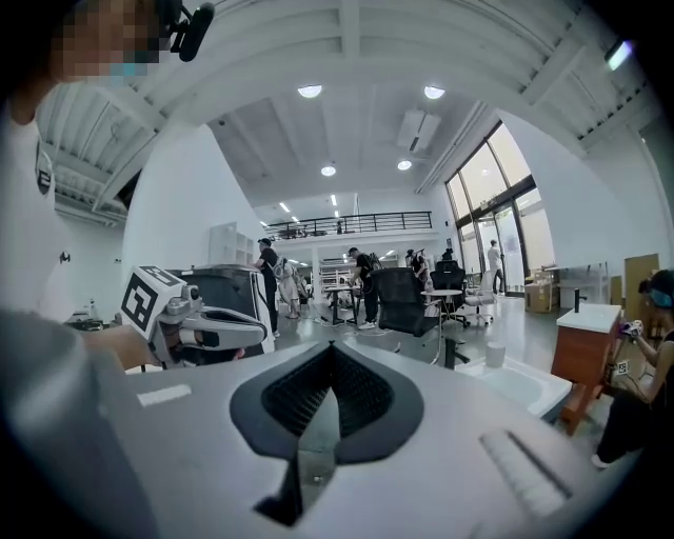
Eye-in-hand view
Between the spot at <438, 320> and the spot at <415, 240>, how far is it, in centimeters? 533.5 centimeters.
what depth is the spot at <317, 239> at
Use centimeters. 634.1 centimeters.
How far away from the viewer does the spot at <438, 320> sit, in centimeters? 135.0 centimeters.
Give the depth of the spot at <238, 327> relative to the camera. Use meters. 0.169 meters.
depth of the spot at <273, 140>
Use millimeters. 4401 millimeters.
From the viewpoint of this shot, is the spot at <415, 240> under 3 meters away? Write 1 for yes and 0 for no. 0
